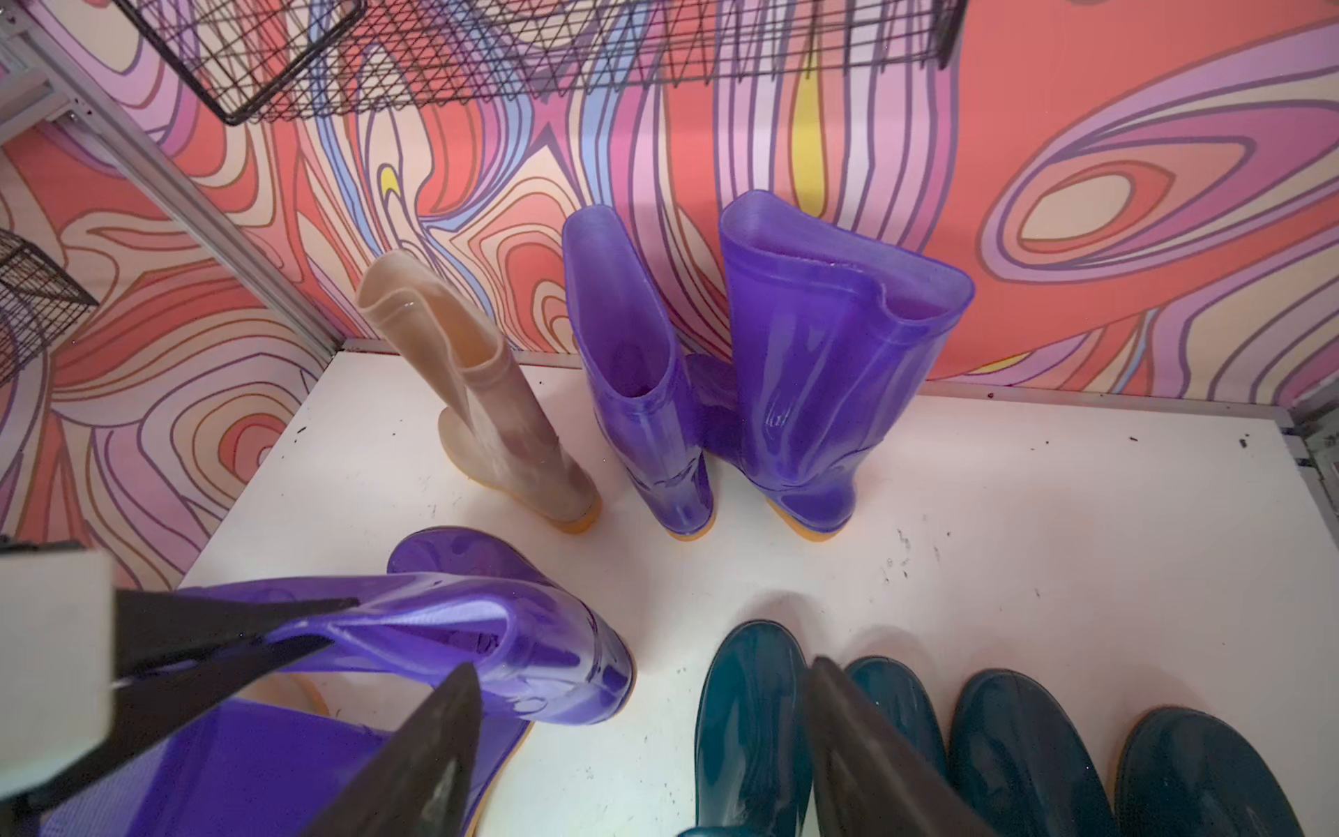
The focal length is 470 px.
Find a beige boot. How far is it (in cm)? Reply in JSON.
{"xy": [499, 440], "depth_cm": 36.0}
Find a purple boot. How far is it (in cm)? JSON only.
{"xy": [648, 413], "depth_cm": 25.0}
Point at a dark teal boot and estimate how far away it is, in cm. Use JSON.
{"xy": [1197, 786], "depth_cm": 28.5}
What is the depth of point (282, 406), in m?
0.742
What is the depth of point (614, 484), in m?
0.524
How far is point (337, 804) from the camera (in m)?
0.062
